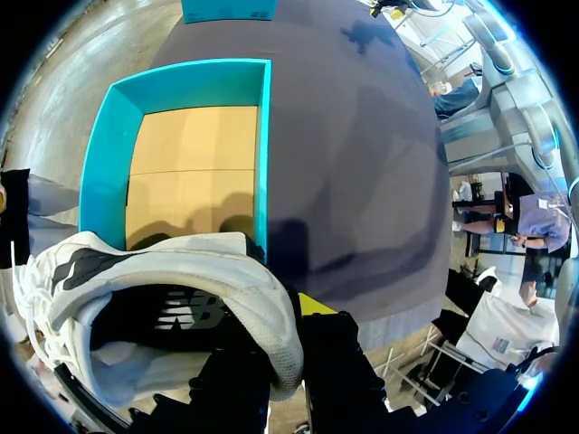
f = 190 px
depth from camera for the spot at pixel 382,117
It's about 42.1 cm away.
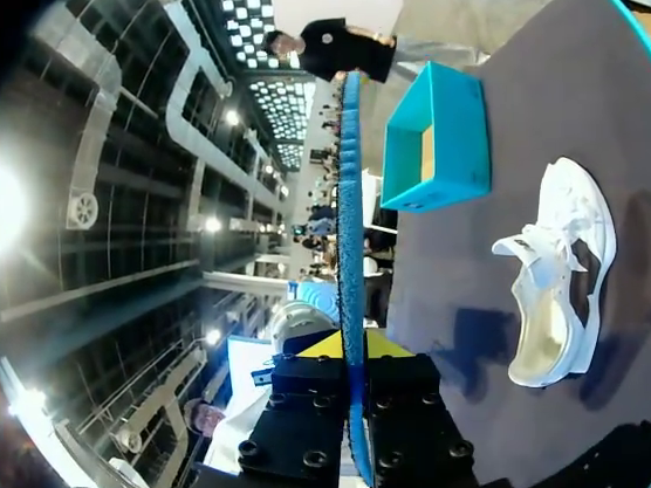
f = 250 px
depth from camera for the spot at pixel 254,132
It's about 757.2 cm away.
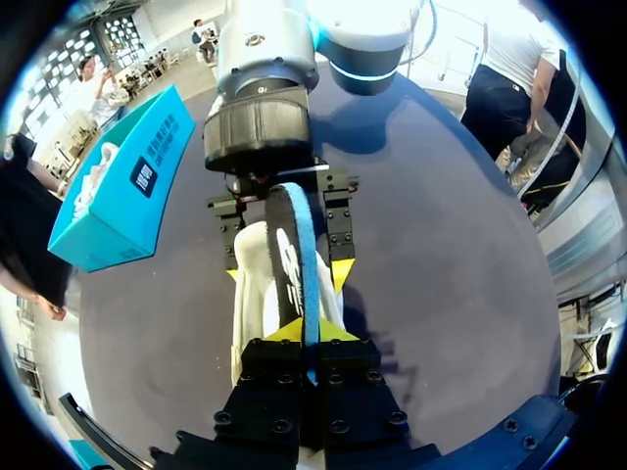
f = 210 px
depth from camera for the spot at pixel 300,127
It's about 9.9 cm away.
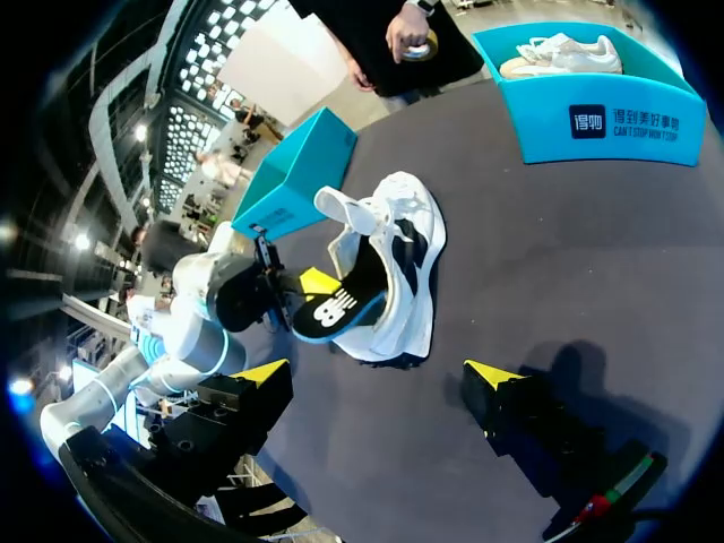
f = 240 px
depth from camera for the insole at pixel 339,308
It's about 21.4 cm away.
